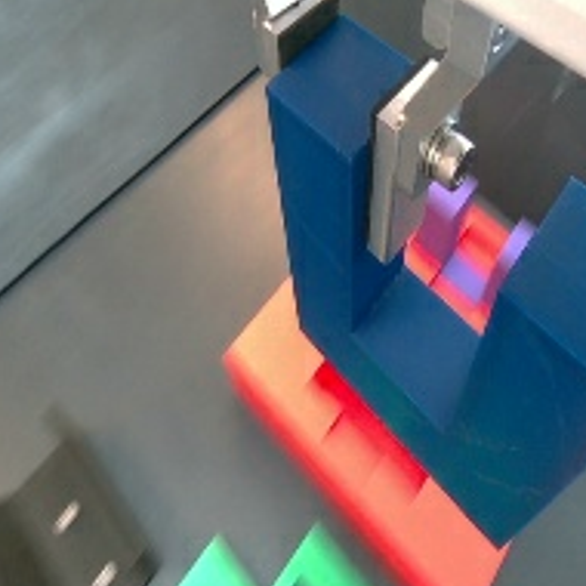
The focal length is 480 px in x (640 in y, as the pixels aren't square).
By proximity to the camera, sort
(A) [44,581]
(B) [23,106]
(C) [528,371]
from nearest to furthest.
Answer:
(C) [528,371], (A) [44,581], (B) [23,106]

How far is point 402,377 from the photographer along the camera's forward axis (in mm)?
154

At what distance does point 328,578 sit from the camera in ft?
1.129

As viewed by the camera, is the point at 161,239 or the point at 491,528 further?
the point at 161,239

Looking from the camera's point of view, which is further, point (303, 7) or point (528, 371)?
point (303, 7)

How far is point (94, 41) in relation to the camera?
518 mm

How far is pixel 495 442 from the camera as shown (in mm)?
124

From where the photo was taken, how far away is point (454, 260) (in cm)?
43.2

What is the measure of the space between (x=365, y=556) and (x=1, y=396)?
33.6 cm

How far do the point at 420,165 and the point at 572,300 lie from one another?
39 mm

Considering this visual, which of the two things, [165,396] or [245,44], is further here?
[245,44]

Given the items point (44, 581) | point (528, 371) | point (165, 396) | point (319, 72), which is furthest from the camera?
point (165, 396)

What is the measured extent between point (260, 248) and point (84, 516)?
239mm

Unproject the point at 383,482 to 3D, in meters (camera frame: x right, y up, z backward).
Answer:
(0.066, -0.103, -0.345)

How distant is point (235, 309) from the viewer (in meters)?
0.470

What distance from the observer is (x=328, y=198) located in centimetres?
12.5

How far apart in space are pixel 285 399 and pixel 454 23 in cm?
30.1

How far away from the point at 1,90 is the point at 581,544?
60.5 cm

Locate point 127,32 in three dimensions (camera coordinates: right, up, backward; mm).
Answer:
(-180, 215, -533)

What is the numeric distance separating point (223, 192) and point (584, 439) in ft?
1.535

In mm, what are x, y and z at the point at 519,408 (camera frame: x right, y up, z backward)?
(52, -20, -107)

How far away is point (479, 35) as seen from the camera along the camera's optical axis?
0.298ft

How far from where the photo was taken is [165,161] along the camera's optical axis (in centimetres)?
55.3
